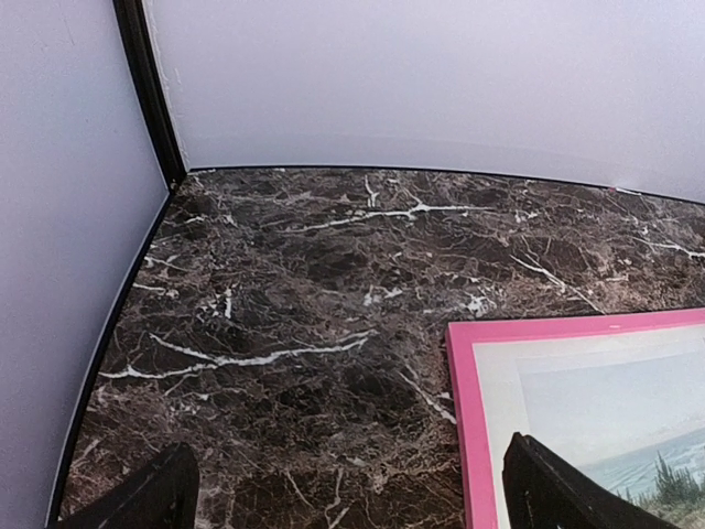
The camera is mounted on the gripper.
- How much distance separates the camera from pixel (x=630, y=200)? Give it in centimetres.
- approximately 52.1 cm
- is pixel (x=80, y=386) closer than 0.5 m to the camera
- yes
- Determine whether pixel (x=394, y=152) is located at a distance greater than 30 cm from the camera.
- yes
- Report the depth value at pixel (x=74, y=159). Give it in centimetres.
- approximately 34.3 cm
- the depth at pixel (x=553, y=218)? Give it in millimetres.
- approximately 481 mm
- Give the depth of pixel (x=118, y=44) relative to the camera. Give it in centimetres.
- approximately 39.1 cm
